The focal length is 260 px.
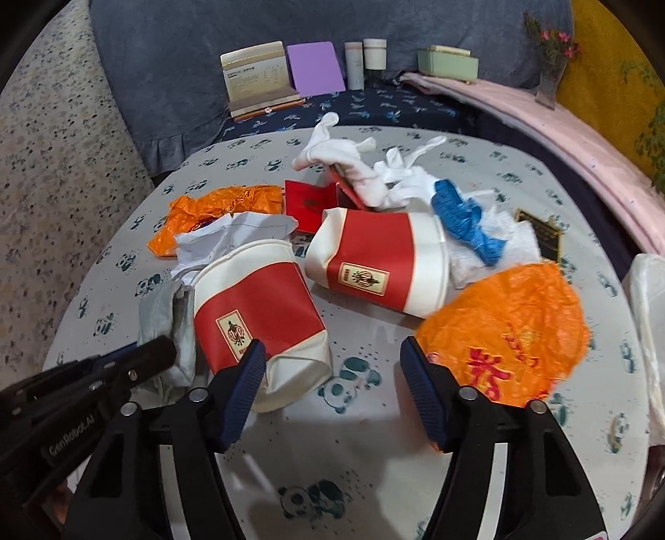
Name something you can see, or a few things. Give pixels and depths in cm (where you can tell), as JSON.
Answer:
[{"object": "white bag", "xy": [648, 332]}, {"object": "red carton", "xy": [308, 204], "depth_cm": 22.8}, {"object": "flat orange bag", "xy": [216, 212]}, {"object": "blue strip", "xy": [461, 216], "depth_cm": 15.8}, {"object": "panda tablecloth", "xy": [353, 449], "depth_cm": 11.6}, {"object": "crumpled orange bag", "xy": [507, 328], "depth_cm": 12.2}]

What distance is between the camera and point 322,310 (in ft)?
0.56

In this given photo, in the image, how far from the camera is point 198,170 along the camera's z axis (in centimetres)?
35.9

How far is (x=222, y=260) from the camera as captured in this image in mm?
144

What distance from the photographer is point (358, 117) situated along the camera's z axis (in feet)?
1.65

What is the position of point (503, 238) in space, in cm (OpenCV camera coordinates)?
(13.2, -3.2, 16.8)

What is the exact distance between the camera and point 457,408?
0.07m

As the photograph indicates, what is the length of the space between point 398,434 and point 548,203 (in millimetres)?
310

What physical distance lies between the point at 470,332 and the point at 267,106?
74.0 centimetres

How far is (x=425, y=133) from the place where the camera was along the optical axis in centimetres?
34.6

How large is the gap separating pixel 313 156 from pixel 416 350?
166 millimetres

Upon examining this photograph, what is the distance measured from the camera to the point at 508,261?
161 mm

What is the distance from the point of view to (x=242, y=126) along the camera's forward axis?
1.780 feet

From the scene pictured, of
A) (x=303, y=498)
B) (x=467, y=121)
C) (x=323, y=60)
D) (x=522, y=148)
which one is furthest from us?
(x=323, y=60)

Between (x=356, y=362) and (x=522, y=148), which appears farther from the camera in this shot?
(x=522, y=148)

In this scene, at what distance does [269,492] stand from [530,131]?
649mm

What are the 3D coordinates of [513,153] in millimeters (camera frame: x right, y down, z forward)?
(297, -208, 312)
